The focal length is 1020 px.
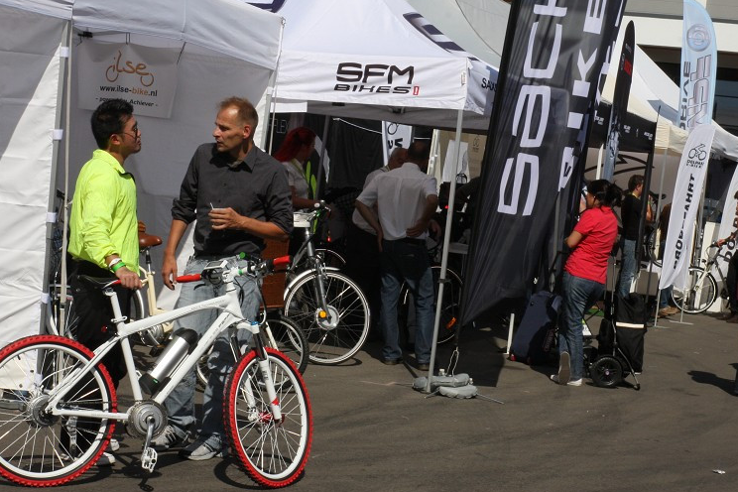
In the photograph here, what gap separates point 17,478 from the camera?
478 cm

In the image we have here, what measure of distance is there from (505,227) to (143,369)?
2.92 meters

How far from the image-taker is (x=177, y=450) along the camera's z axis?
5.67m

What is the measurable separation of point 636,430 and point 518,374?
2.00 metres

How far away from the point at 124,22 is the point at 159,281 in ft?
10.3

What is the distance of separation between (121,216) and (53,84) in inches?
56.1

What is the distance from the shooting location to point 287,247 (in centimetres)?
848

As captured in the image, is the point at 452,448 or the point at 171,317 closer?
the point at 171,317

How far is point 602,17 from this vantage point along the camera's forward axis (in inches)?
303

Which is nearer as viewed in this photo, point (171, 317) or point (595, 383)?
point (171, 317)

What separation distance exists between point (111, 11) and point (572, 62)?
3.33 metres

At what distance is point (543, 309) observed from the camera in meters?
9.95

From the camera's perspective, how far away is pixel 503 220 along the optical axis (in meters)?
7.57

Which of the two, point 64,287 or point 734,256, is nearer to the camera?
point 64,287

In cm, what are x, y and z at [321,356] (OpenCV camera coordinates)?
(-41, 96, 883)

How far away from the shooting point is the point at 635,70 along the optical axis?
56.7ft

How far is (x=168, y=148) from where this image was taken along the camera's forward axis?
352 inches

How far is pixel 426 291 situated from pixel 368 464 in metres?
3.34

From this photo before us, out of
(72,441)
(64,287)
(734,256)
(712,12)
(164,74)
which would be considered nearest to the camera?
(72,441)

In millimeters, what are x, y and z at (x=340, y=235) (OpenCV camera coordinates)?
(-291, -107, 10531)

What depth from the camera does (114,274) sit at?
5290 mm

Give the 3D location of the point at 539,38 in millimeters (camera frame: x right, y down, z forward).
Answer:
(1227, -1499, 7340)

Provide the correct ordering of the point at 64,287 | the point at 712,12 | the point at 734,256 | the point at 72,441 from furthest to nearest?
the point at 712,12 > the point at 734,256 > the point at 64,287 > the point at 72,441
